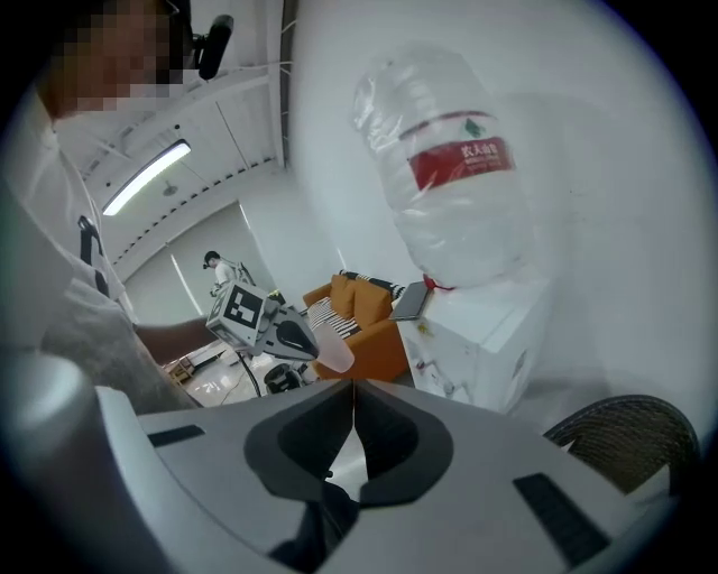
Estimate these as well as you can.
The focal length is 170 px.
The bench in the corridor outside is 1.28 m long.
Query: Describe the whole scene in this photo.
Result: A wide, fisheye view from a gripper shows a bright white room with a person standing on the left, holding a second gripper device with a black-and-white marker on it. On the right, a large water bottle sits upside down on a white dispenser, and an orange sofa with cushions is behind. Another person is visible farther back in the room.
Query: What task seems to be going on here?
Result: Handling a cup near a water dispenser
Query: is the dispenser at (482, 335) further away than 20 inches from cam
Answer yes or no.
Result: no
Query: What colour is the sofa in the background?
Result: The sofa is orange.
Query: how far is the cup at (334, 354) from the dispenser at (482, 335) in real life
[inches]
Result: I'd say 10.8 inches.
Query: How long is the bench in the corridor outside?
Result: 1.28 m
